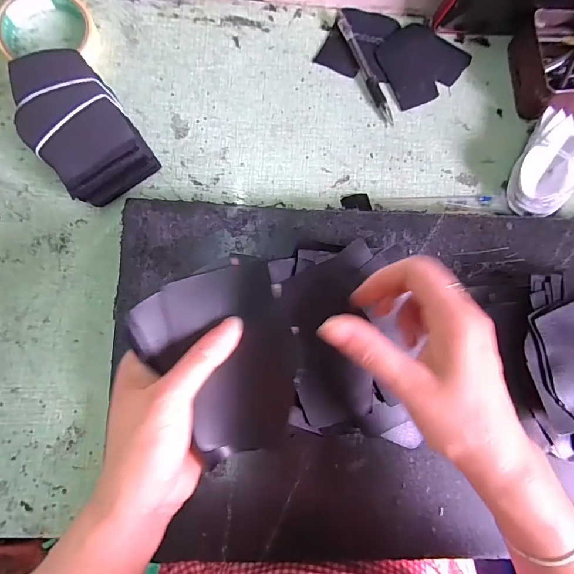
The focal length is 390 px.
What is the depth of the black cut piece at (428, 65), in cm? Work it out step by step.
Edges: (393, 92), (470, 55)
True size across the line of sight ≈ 9.0 cm
Apparent size = √((470 − 393)² + (92 − 55)²) = 85 px
Distance = focal length × true size ÷ apparent size = 390 × 9.0 ÷ 85 = 41.3 cm
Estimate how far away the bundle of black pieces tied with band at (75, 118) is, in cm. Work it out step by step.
Edges: (25, 54), (119, 196)
True size across the line of sight ≈ 15.1 cm
Apparent size = √((119 − 25)² + (196 − 54)²) = 170 px
Distance = focal length × true size ÷ apparent size = 390 × 15.1 ÷ 170 = 34.6 cm
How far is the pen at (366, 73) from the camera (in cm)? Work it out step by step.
Edges: (338, 11), (391, 125)
True size across the line of sight ≈ 12.9 cm
Apparent size = √((391 − 338)² + (125 − 11)²) = 126 px
Distance = focal length × true size ÷ apparent size = 390 × 12.9 ÷ 126 = 39.9 cm
